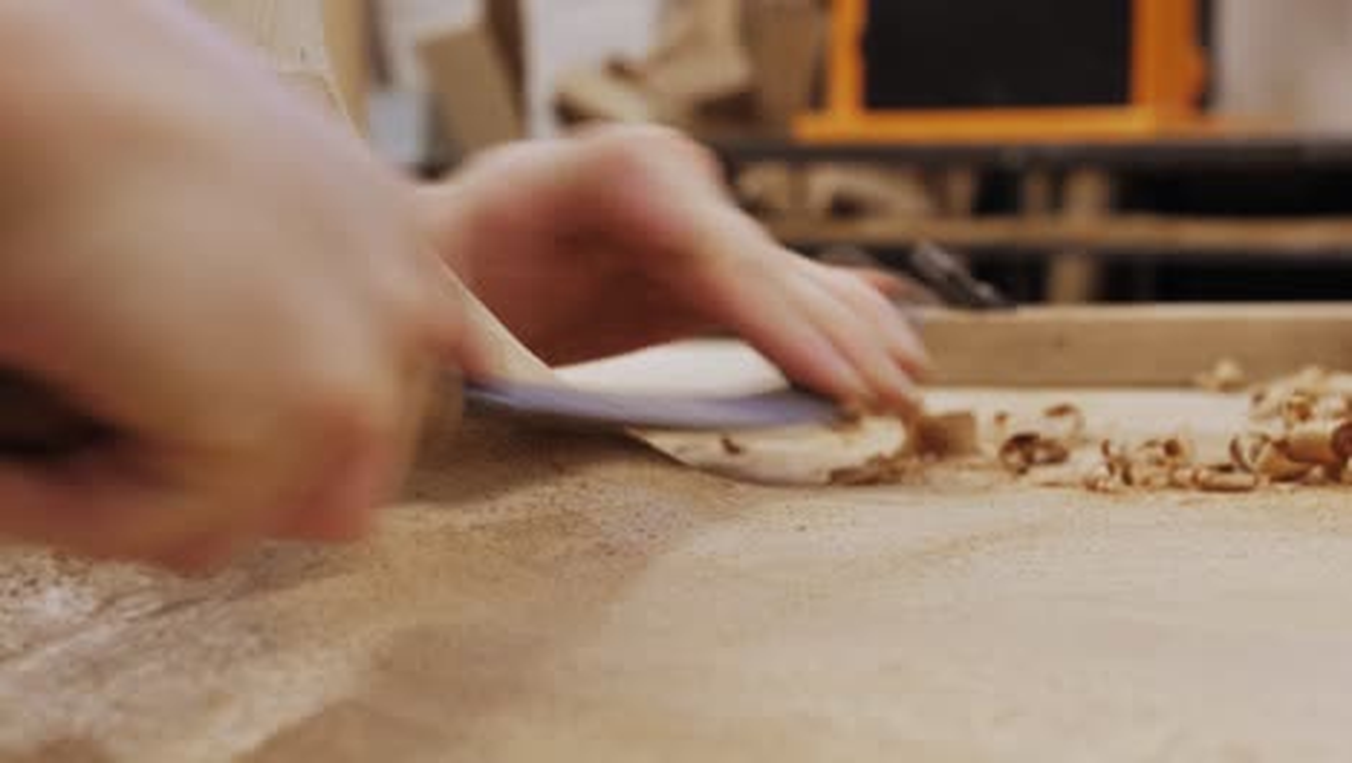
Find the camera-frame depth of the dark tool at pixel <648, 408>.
Around 74.5 cm.

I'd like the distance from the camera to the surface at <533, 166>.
Roughly 83.4 cm from the viewpoint.

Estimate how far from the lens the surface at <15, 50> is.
I'd estimate 49.8 cm.

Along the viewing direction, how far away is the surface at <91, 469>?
Roughly 51.1 cm.

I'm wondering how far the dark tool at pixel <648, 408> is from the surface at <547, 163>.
The distance is about 12.2 cm.

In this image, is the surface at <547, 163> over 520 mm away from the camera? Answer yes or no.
yes

